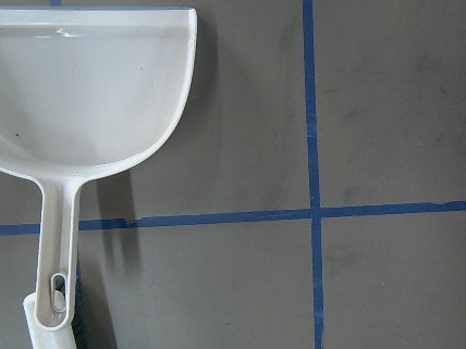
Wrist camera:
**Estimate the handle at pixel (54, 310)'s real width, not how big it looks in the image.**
32 millimeters

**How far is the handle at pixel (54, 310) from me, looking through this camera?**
428 millimeters

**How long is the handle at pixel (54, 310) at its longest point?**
123 millimeters

